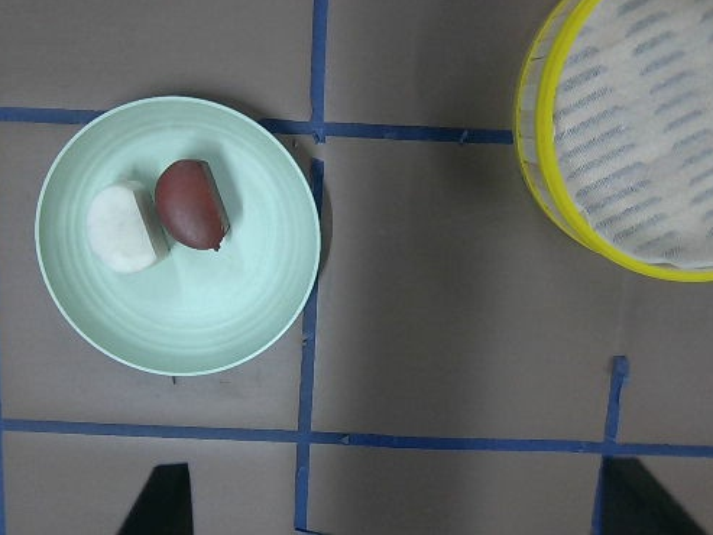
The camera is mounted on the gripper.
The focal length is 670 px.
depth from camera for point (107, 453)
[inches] 20.6
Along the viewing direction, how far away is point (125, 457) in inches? 20.7
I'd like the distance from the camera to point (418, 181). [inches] 19.3
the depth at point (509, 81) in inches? 18.8
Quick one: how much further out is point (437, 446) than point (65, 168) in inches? 3.0
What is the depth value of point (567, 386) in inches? 20.9
